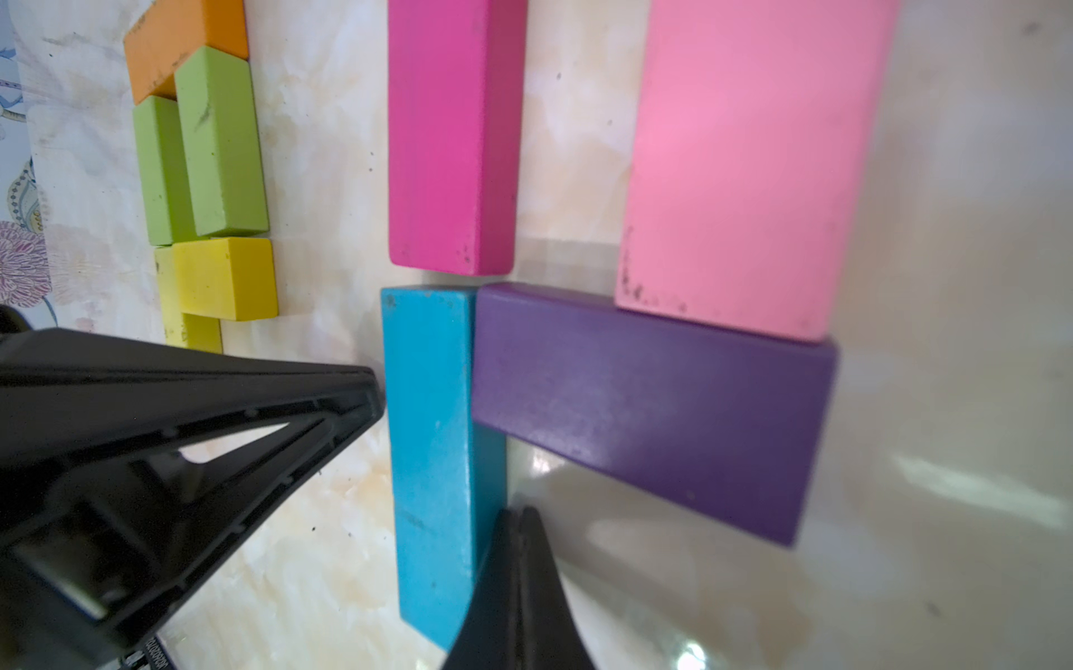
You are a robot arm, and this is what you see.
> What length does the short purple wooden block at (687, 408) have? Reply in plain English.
Based on the photo, the length of the short purple wooden block at (687, 408) is estimated at 5.9 centimetres.
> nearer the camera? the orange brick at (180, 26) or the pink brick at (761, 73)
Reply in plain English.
Depth-wise, of the orange brick at (180, 26) and the pink brick at (761, 73), the nearer is the pink brick.
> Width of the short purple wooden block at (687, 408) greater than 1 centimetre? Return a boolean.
true
